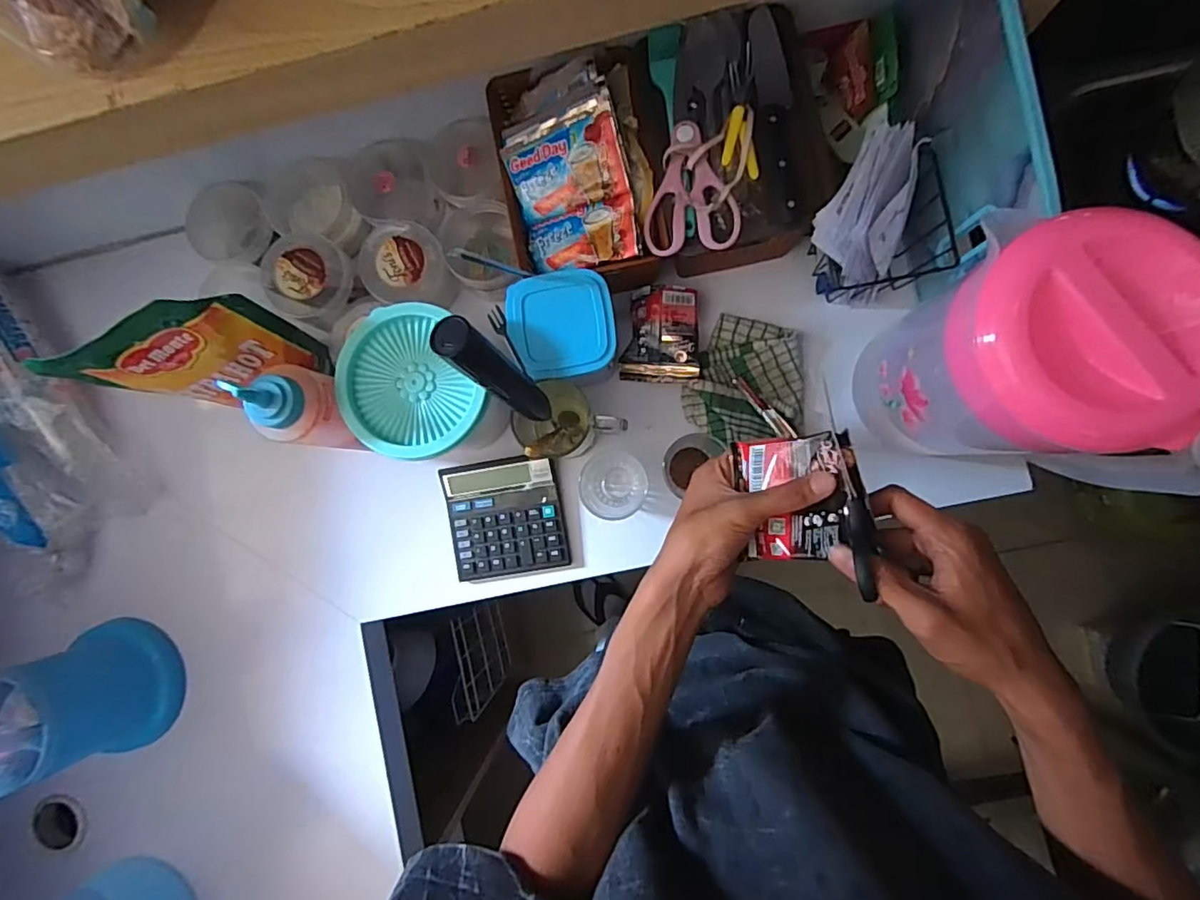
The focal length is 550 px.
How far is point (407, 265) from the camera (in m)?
0.58
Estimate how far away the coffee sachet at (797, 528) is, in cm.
37.9
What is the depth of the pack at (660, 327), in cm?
59.4
